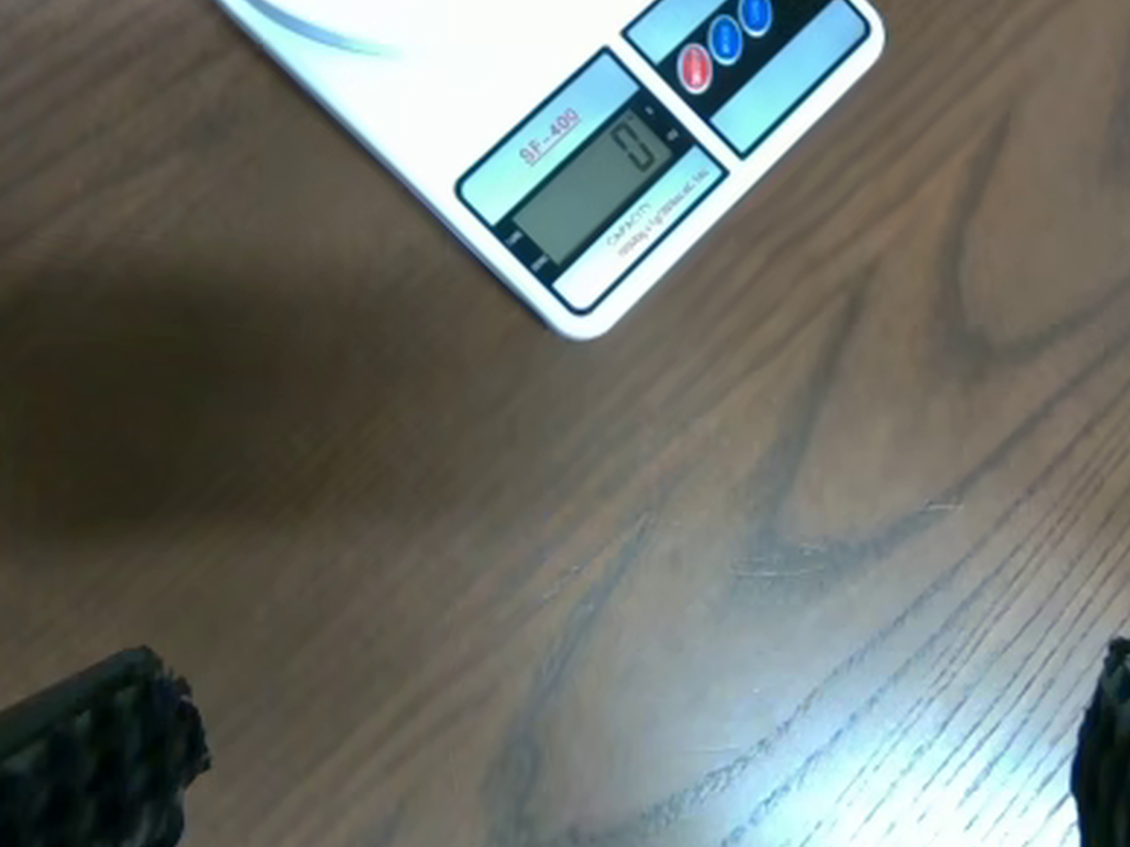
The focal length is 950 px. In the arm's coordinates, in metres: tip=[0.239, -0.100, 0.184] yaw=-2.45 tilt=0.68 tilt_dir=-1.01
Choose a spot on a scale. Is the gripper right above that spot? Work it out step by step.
Scale: pixel (582, 71)
Spot straight below the gripper: (572, 635)
Gap right in the image ≈ -0.002 m
Gap up in the image ≈ 0.167 m
Image right, in the arm's axes = (cos(yaw), sin(yaw)) = (cos(-2.45), sin(-2.45)) = (-0.770, -0.638)
Image up, in the arm's axes = (-sin(yaw), cos(yaw)) = (0.638, -0.770)
Move = gap right × image right + gap up × image up = -0.002 × (-0.770, -0.638) + 0.167 × (0.638, -0.770) = (0.108, -0.127) m
Goal = tip + move = (0.239, -0.100) + (0.108, -0.127) = (0.347, -0.227) m
Distance to move = √(0.108² + (-0.127)²) = 0.167 m
Lined up (within 0.02 m)? 0.167 ≥ 0.02, so no
